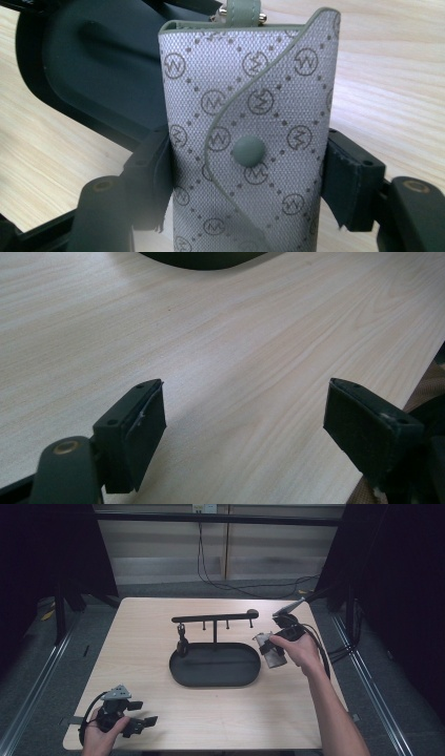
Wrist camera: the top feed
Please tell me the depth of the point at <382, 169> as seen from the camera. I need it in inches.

2.6 inches

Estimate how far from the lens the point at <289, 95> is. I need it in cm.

7.1 centimetres

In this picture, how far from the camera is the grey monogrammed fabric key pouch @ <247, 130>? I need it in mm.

75 millimetres

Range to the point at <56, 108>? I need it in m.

0.250 metres

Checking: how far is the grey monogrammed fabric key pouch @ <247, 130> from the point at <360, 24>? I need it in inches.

6.9 inches

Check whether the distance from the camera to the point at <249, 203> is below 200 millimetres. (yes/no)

yes

